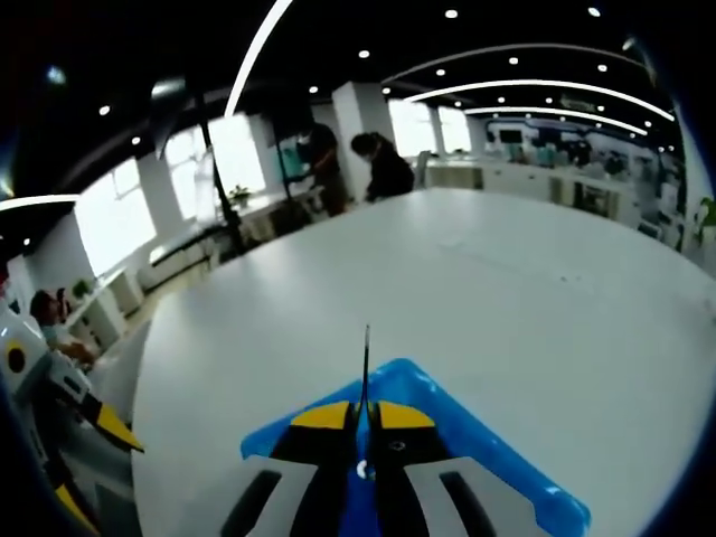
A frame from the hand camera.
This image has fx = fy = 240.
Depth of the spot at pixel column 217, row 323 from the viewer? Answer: ~0.33 m
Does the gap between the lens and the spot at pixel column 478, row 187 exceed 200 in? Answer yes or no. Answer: No
